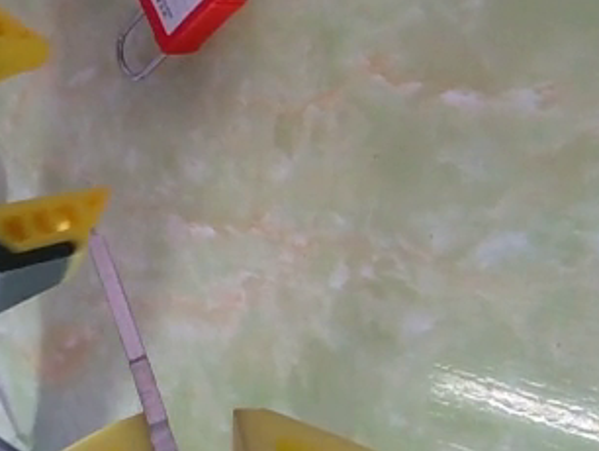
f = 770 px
**For this image, determine the depth of the key at <143, 369>. No need to be exact.**
approx. 9 cm

**Who is nearer to the camera, point <214, 350> or point <365, 167>?**
point <365, 167>

**Along the viewing direction, how far away is point <53, 402>? No need to be exact.**
approx. 50 cm

**point <341, 93> vs point <149, 136>, which is further away**
point <149, 136>

**Find the distance between point <545, 377> and the camera. No need to be exact.**
approx. 28 cm

**please estimate depth for point <500, 244>
No need to be exact.**
approx. 28 cm

